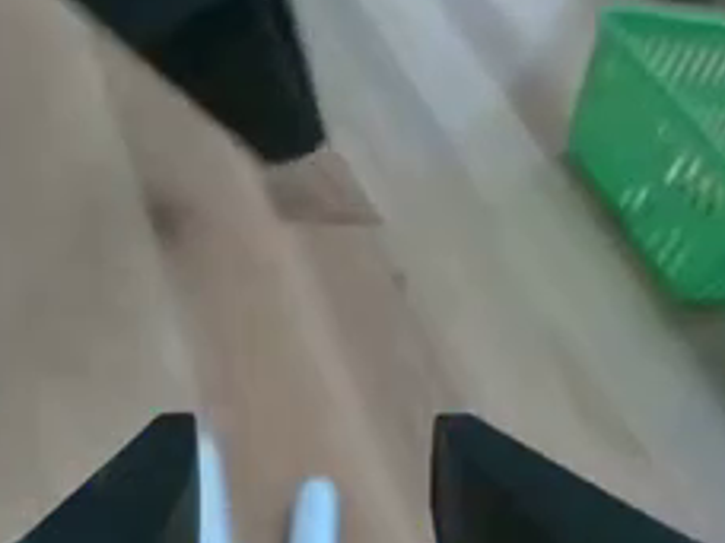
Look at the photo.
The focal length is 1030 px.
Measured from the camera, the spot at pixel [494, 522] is 88 mm away.
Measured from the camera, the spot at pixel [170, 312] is 287 mm away.
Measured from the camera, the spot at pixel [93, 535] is 75 mm away.
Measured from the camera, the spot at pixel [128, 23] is 211 mm away.
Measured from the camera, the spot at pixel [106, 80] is 354 mm away.
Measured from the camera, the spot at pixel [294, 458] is 267 mm away.
